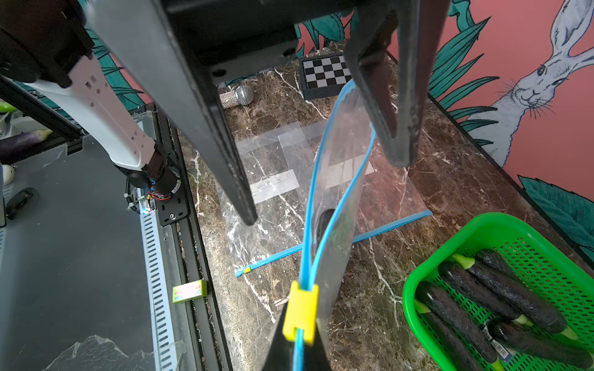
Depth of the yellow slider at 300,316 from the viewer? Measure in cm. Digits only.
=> 7.7
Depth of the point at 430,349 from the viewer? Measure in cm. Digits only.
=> 29.7
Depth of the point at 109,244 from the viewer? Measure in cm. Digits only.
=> 49.8
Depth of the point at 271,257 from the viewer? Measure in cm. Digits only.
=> 45.8
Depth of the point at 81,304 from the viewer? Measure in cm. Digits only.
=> 45.0
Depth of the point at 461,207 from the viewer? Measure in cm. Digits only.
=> 47.0
